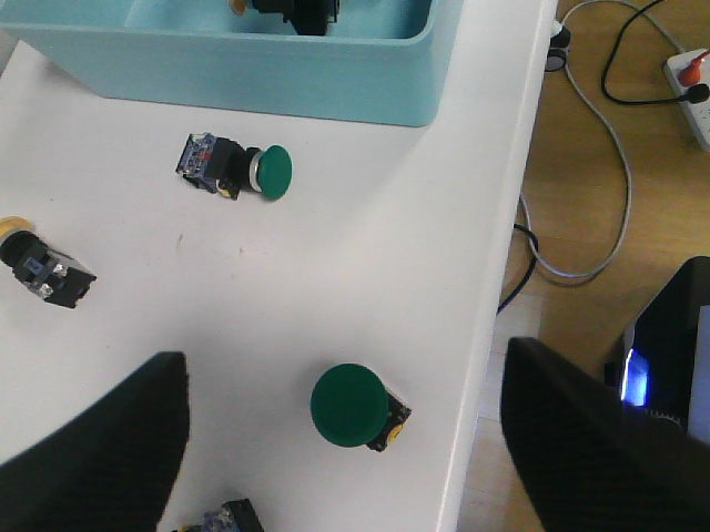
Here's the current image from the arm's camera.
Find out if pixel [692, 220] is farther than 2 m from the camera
no
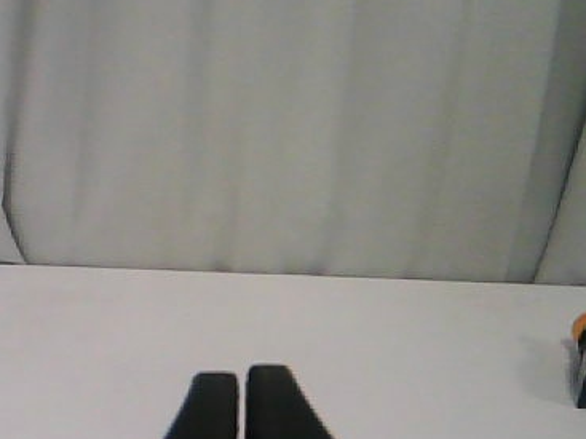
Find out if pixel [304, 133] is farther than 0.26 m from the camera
yes
